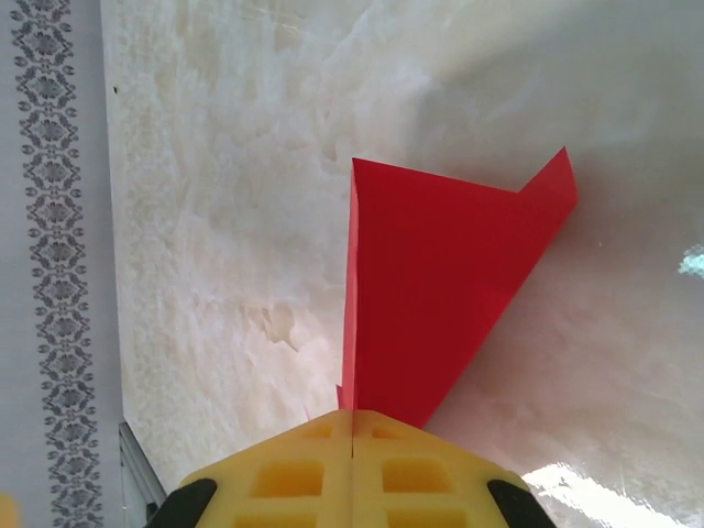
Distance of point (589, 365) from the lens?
122 mm

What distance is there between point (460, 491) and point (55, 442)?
785 mm

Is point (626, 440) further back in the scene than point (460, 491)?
yes

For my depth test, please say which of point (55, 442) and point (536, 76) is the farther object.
point (55, 442)

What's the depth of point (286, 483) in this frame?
71 mm

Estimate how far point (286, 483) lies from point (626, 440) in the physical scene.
97 mm

